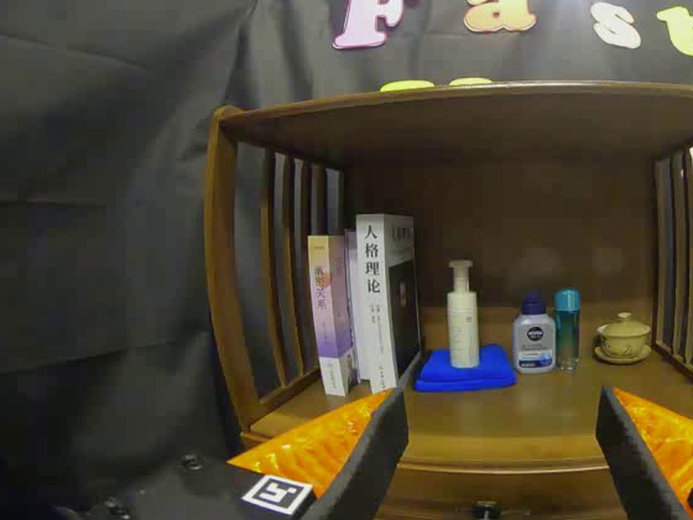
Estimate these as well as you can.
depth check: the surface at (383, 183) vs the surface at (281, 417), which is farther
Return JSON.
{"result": "surface at (383, 183)"}
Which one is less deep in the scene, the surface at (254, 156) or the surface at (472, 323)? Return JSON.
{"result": "surface at (472, 323)"}
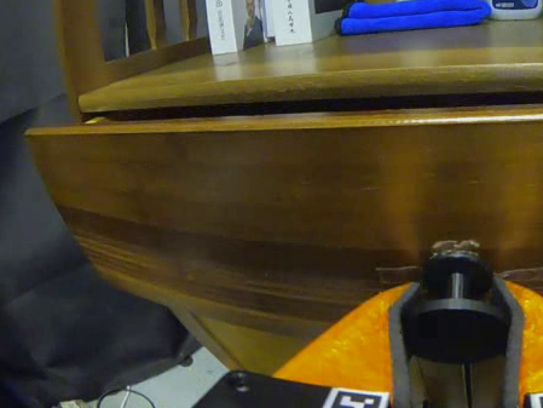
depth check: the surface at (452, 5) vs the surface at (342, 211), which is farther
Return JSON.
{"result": "surface at (452, 5)"}
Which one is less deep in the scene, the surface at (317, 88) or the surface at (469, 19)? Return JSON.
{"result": "surface at (317, 88)"}
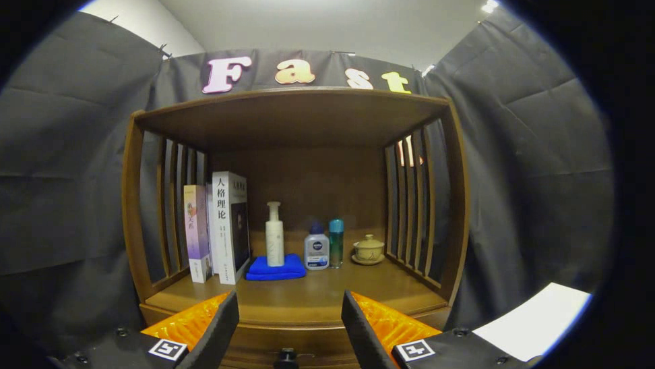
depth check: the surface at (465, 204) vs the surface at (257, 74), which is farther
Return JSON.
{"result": "surface at (257, 74)"}
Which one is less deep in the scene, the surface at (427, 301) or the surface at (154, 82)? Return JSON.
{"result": "surface at (427, 301)"}
